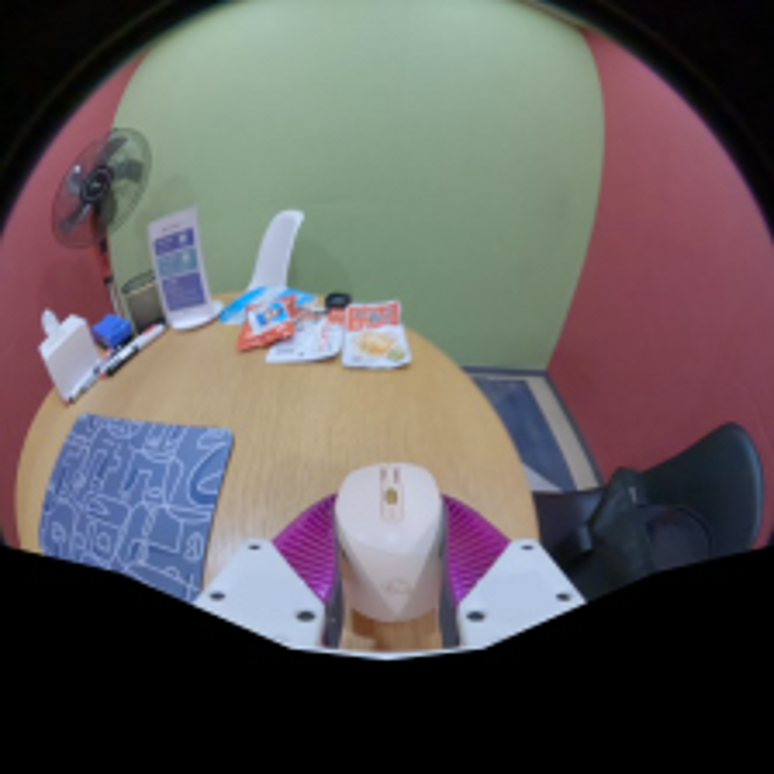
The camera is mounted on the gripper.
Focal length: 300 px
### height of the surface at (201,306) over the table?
About 0.032 m

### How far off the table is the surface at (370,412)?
About 0.000 m

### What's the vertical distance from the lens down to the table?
About 0.230 m

